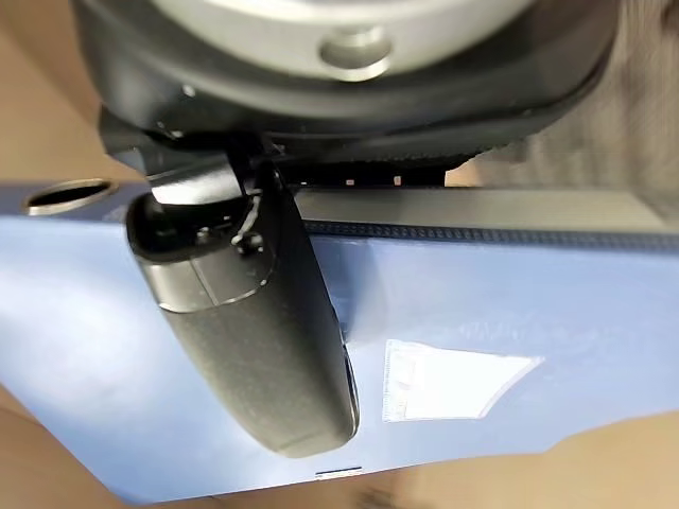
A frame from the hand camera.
Find out if the spot at (79, 59) is farther than 600 mm from the camera
Reply YES or NO.
=> NO.
The spot at (126, 476) and the spot at (330, 283): which is further from the camera?
=> The spot at (126, 476).
Estimate the true distance between the spot at (112, 306) and the spot at (79, 59).
=> Around 459 mm.
What's the depth of the spot at (307, 305) in this frame?
=> Around 65 mm.
Is the spot at (366, 134) further back in the scene than the spot at (112, 306)? Reply YES or NO.
=> NO.
